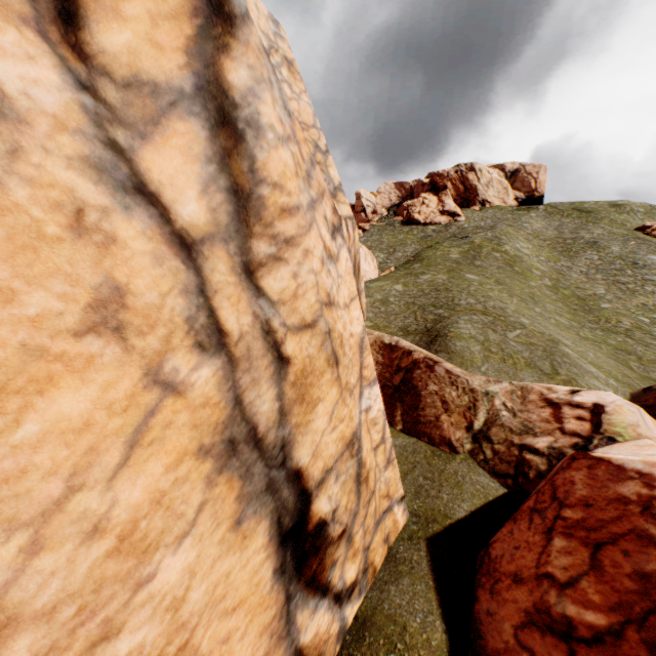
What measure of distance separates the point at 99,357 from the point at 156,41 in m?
3.03

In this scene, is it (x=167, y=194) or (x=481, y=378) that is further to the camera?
(x=481, y=378)

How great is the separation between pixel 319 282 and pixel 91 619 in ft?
14.8

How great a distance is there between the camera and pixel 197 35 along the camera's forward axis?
341 centimetres

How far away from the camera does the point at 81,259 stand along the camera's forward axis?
8.35 feet

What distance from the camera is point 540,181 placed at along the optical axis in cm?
7344

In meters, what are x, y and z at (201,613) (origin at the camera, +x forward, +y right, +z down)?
(3.75, -1.45, 3.26)

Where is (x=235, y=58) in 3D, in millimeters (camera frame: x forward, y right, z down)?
(3740, -1058, -3068)

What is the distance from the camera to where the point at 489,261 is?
1325 inches

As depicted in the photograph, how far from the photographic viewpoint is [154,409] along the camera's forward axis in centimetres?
304

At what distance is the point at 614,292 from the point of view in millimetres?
31031

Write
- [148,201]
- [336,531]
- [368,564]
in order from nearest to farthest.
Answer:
[148,201]
[336,531]
[368,564]

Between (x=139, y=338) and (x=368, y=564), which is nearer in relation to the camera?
(x=139, y=338)

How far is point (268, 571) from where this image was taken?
4715 mm

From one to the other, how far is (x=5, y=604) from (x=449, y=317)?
20.5 meters

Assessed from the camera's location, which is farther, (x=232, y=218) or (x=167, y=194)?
(x=232, y=218)

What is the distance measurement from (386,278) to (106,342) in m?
28.5

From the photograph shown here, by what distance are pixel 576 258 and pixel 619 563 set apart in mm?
44702

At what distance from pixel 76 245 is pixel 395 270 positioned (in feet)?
113

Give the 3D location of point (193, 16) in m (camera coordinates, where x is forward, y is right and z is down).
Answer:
(3.36, -1.38, -3.18)

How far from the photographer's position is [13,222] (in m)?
2.22

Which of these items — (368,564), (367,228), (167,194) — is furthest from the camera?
(367,228)

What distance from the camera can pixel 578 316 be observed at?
25.7 meters
